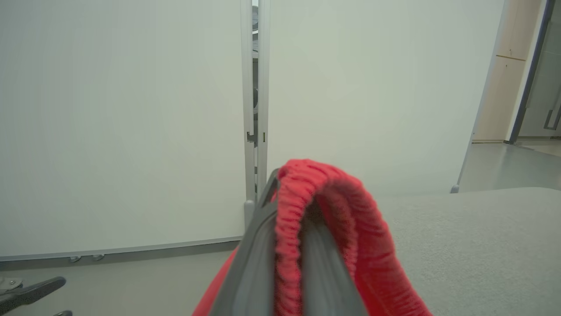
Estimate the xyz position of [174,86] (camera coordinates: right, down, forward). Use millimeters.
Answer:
(-326, -221, 659)

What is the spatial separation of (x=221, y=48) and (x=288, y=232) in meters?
0.714

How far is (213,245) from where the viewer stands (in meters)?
0.913

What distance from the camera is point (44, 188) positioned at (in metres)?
0.658

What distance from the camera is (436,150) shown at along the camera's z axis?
922mm

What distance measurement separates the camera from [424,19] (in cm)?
75.0

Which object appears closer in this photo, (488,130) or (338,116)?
(338,116)

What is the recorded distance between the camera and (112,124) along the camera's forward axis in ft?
2.138

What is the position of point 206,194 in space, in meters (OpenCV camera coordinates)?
(-0.265, 0.136, 0.780)

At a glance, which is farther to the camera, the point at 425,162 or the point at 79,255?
the point at 425,162

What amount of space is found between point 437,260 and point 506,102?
3.640 m

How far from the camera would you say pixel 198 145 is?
0.726 m

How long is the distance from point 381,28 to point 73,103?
1014mm

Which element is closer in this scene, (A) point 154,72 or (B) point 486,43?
(A) point 154,72

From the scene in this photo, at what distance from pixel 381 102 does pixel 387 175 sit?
308 mm

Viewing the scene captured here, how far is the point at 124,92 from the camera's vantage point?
0.636 meters

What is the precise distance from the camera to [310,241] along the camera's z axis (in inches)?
2.69

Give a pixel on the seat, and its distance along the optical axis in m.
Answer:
[473, 228], 0.445 m
